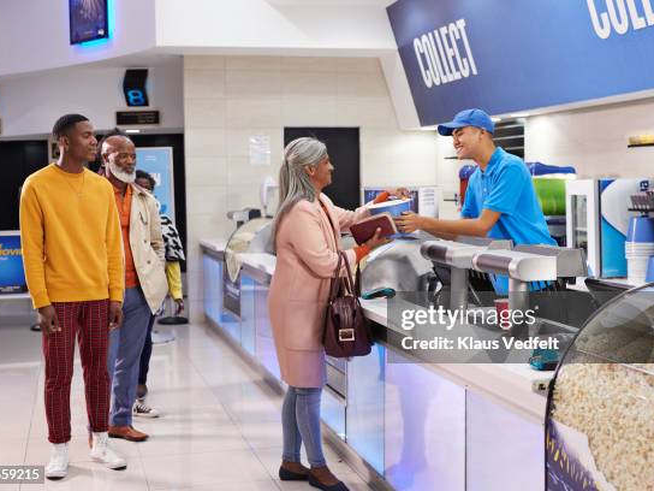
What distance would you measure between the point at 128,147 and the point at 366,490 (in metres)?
2.12

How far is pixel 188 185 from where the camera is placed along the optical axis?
9436mm

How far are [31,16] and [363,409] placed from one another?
8.53 meters

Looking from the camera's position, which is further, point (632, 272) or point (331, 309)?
point (632, 272)

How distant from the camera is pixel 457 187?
963 cm

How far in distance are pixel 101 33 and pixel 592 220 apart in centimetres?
634

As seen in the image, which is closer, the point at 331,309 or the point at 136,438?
the point at 331,309

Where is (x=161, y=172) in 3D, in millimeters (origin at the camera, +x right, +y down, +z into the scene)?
(-1796, -790, 9676)

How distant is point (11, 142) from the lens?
13.6m

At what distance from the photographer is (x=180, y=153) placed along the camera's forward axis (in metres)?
12.4

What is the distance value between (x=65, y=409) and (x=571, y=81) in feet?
12.6

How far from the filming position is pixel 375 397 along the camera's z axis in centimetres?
390

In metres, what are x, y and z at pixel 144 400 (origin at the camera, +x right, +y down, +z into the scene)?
(-1.20, 1.02, 5.87)

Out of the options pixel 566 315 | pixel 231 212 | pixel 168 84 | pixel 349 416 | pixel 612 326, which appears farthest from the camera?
pixel 168 84

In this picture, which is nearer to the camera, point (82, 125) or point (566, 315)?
point (566, 315)

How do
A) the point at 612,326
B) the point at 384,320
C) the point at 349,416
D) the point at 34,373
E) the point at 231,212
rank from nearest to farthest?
the point at 612,326 < the point at 384,320 < the point at 349,416 < the point at 34,373 < the point at 231,212

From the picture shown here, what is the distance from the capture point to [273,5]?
8.70m

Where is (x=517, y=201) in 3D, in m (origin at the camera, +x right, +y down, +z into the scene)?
(0.79, -0.18, 3.71)

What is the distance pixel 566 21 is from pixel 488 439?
11.9 ft

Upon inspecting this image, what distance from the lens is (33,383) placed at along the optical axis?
6.63 metres

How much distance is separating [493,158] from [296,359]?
1.19 metres

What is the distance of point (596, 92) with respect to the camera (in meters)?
5.73

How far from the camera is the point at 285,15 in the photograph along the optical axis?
875cm
